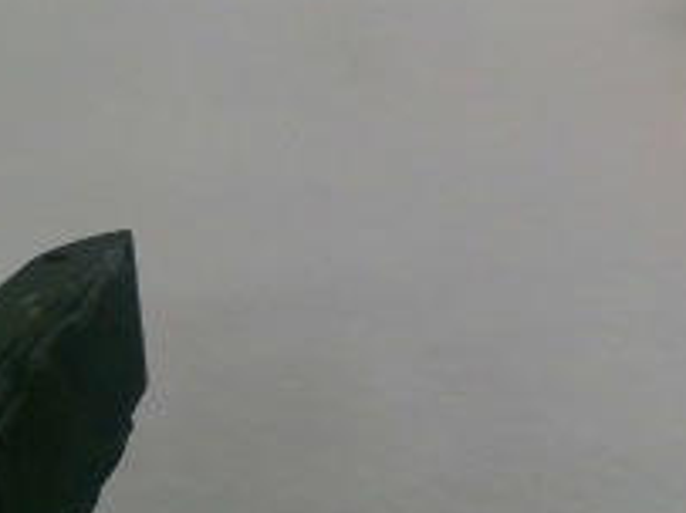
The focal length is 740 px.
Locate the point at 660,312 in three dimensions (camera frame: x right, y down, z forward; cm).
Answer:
(8.8, 1.5, 19.8)

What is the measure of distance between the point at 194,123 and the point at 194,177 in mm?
27

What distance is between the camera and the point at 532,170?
0.237 meters

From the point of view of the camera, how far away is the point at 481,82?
27.0 centimetres

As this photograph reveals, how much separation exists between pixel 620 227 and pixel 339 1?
6.02 inches

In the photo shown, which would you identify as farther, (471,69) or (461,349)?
(471,69)

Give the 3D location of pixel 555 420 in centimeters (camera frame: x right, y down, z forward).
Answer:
(5.0, 3.9, 17.1)

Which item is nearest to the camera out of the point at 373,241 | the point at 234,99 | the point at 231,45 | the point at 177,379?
the point at 177,379

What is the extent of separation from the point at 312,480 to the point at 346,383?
1.03 inches

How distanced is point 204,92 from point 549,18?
15.6 cm

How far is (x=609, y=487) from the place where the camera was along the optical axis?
0.525 feet

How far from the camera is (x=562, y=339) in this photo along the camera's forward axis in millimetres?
188

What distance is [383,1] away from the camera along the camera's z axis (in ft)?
1.005

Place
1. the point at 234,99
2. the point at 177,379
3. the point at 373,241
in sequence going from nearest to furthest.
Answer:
the point at 177,379, the point at 373,241, the point at 234,99

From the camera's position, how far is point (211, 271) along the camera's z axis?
0.195 metres

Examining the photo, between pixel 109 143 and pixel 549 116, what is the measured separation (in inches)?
5.86

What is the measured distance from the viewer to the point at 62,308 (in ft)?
0.253

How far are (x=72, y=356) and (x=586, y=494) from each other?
0.404 ft

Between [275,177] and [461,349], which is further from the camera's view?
[275,177]

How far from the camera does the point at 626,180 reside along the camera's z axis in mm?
237

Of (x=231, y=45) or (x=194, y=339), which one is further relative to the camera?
(x=231, y=45)

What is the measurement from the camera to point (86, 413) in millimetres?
78

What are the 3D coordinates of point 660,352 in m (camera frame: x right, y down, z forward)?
(0.083, 0.025, 0.188)
